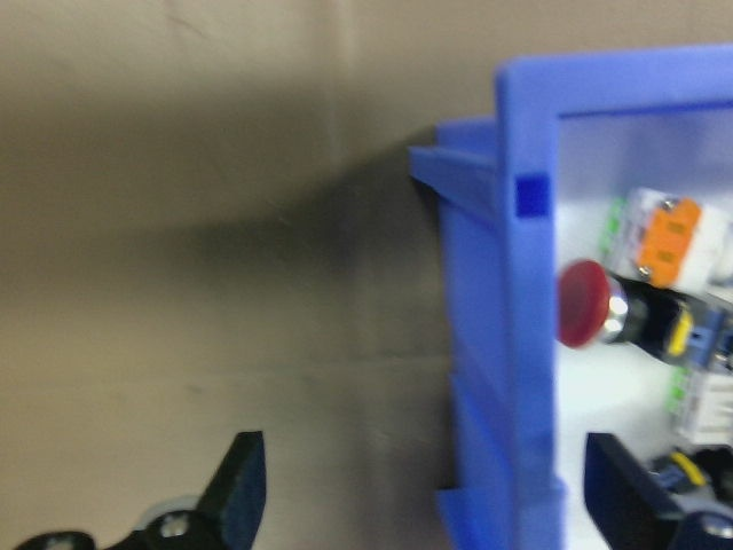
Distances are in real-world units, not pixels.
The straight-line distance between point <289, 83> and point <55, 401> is 22.9 centimeters.
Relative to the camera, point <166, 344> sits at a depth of 30.6 centimeters.
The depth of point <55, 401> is 31.2 centimeters.
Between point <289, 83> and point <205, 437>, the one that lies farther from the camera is point <205, 437>.
